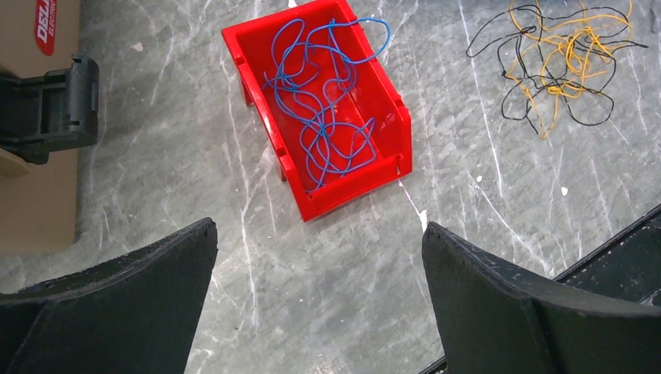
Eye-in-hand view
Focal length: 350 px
point (655, 105) depth = 44.6 centimeters.
depth to point (639, 7) = 48.0 centimeters.
camera depth of point (105, 319) = 7.7 centimeters.
nearer to lens (point (273, 240) / point (492, 36)) = Point (273, 240).
point (614, 115) depth (from camera) = 43.4 centimeters.
